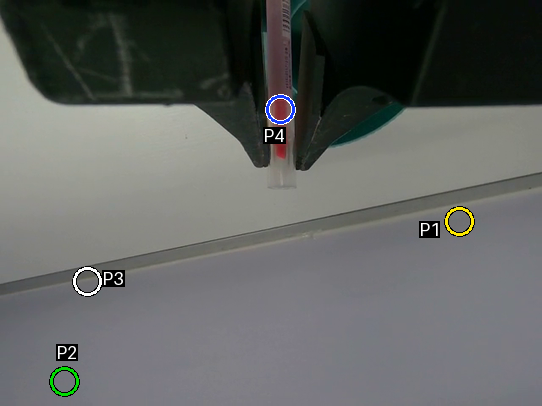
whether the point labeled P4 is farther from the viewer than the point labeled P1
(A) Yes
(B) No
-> B
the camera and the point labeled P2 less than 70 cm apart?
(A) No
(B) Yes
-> B
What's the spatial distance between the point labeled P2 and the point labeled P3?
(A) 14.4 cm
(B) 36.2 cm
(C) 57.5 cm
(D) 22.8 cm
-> A
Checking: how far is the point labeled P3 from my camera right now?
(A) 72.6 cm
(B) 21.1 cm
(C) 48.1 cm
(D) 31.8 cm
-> C
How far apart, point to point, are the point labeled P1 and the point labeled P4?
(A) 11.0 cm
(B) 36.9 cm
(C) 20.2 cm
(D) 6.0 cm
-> B
